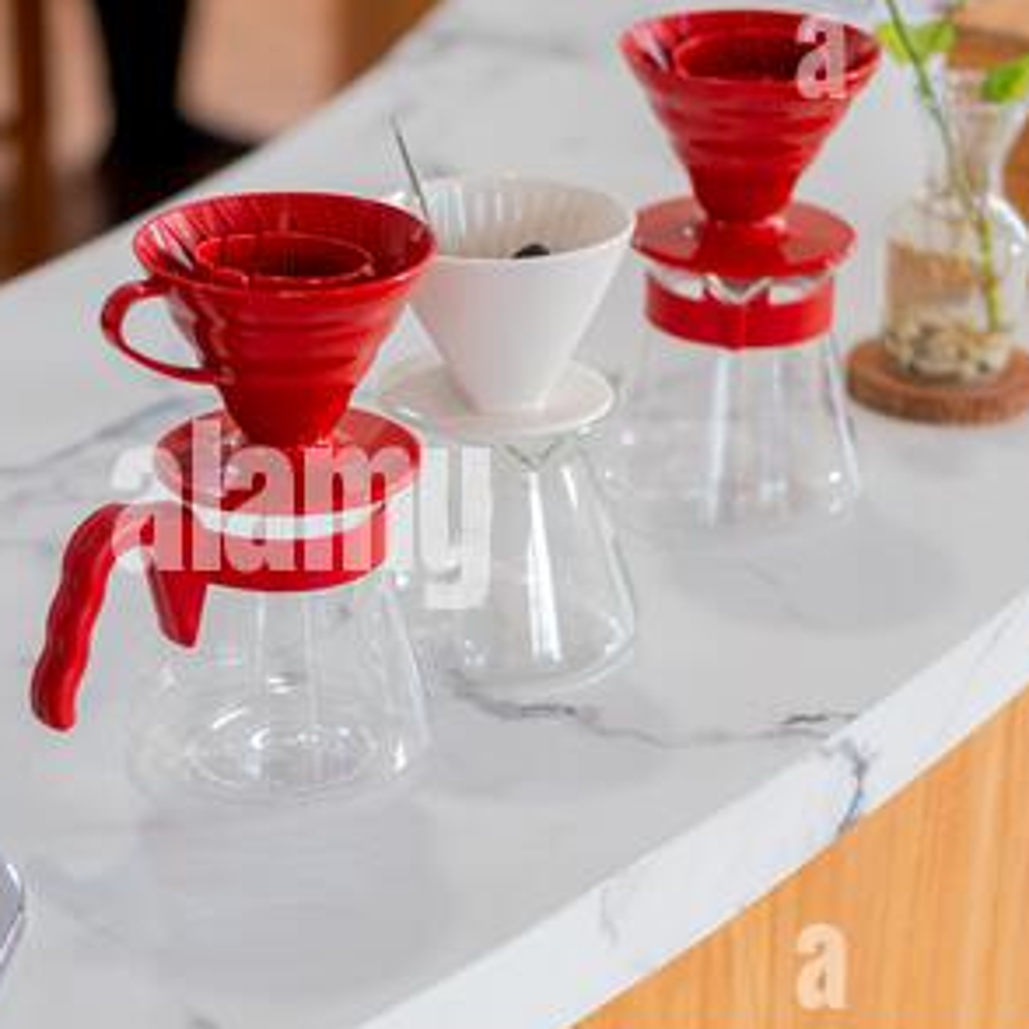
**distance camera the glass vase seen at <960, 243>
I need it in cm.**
Depth: 201 centimeters.

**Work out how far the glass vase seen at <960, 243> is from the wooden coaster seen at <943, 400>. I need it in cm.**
About 7 centimeters, straight-line.

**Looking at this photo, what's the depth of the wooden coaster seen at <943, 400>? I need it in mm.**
Around 2017 millimeters.

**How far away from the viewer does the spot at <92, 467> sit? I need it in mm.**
I'd estimate 1961 millimeters.

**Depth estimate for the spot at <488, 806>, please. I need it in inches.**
Approximately 67 inches.

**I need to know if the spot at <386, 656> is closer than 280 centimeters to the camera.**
yes

